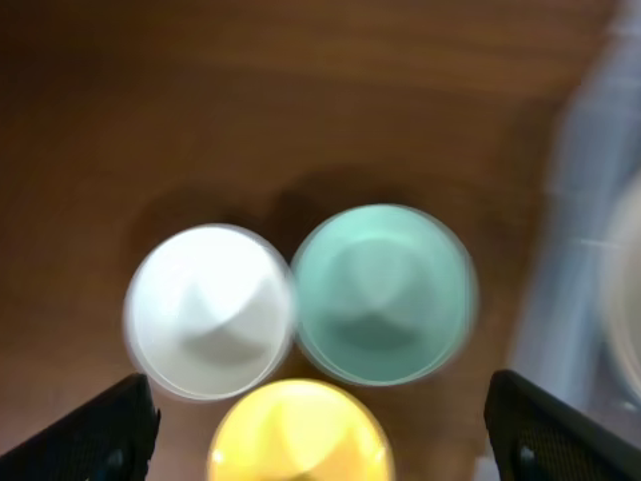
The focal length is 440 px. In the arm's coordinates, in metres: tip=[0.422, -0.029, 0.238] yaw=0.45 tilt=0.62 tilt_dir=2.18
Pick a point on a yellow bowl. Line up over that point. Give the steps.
Yellow bowl: pixel (299, 432)
Going straight down, the gripper lands at: (358, 334)
Offset right in the image ≈ -0.045 m
Offset up in the image ≈ -0.075 m
Image right, in the arm's axes = (cos(yaw), sin(yaw)) = (cos(0.45), sin(0.45)) = (0.900, 0.435)
Image up, in the arm's axes = (-sin(yaw), cos(yaw)) = (-0.435, 0.900)
Move = offset right · image right + offset up · image up = -0.045 · (0.900, 0.435) + (-0.075) · (-0.435, 0.900) = (-0.008, -0.087) m
New position = tip + move = (0.422, -0.029) + (-0.008, -0.087) = (0.414, -0.116) m
Distance to move = √((-0.008)² + (-0.087)²) = 0.087 m
Lined up already (within 0.02 m)? 0.087 ≥ 0.02, so no
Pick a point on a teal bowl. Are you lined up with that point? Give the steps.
Teal bowl: pixel (382, 266)
Going straight down, the gripper lands at: (358, 334)
Offset right in the image ≈ 0.019 m
Offset up in the image ≈ 0.052 m
Image right, in the arm's axes = (cos(yaw), sin(yaw)) = (cos(0.45), sin(0.45)) = (0.900, 0.435)
Image up, in the arm's axes = (-sin(yaw), cos(yaw)) = (-0.435, 0.900)
Move = offset right · image right + offset up · image up = 0.019 · (0.900, 0.435) + 0.052 · (-0.435, 0.900) = (-0.006, 0.055) m
New position = tip + move = (0.422, -0.029) + (-0.006, 0.055) = (0.416, 0.026) m
Distance to move = √((-0.006)² + 0.055²) = 0.055 m
Lined up (within 0.02 m)? 0.055 ≥ 0.02, so no
